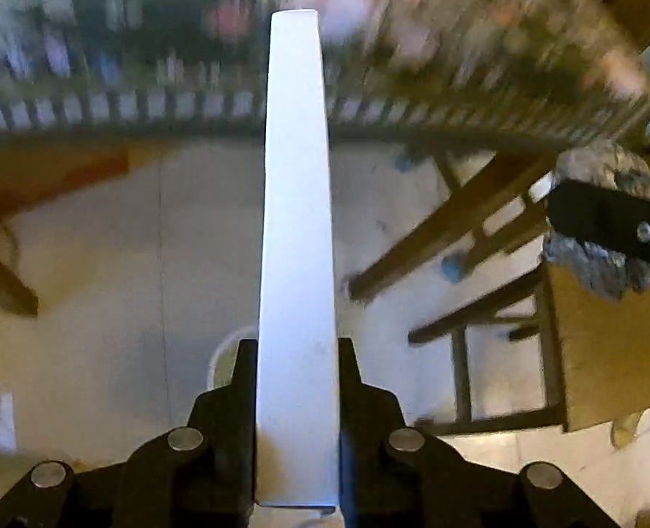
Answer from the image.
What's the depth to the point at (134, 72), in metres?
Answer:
0.21 metres
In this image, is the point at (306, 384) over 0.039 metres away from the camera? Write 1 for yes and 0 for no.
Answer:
1
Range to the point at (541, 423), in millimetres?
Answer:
553 millimetres
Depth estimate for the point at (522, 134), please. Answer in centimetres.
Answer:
34 centimetres
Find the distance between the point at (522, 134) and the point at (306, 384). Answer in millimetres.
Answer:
326 millimetres
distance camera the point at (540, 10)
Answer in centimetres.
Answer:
28 centimetres
